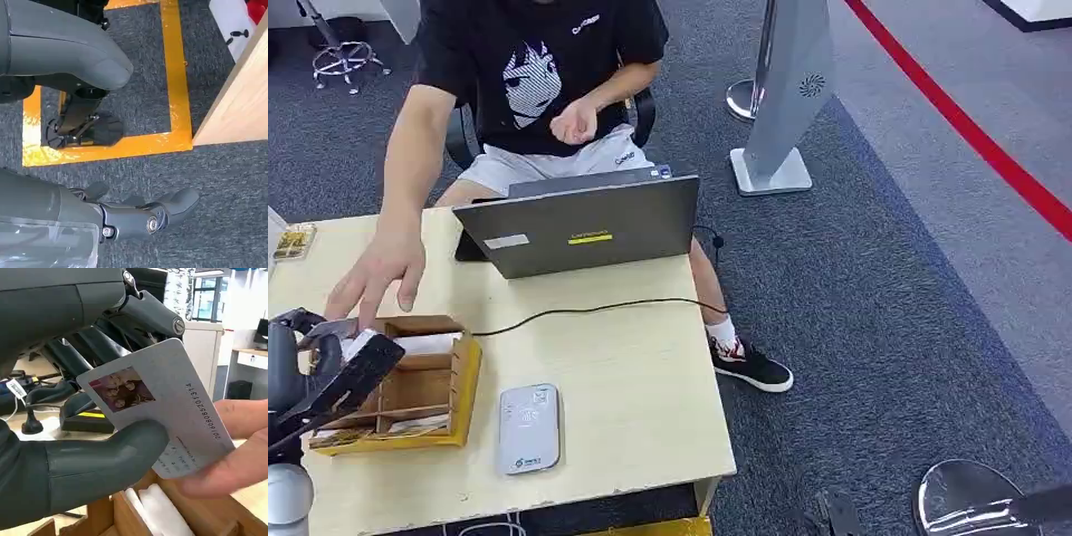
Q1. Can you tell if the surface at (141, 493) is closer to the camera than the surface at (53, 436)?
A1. Yes.

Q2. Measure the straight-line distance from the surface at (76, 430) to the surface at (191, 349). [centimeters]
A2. 29.5 centimetres.

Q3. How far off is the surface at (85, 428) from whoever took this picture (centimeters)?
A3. 51.2 centimetres.

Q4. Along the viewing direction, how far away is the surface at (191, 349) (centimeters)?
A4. 51.4 centimetres.

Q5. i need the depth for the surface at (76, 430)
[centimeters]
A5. 50.7 centimetres.

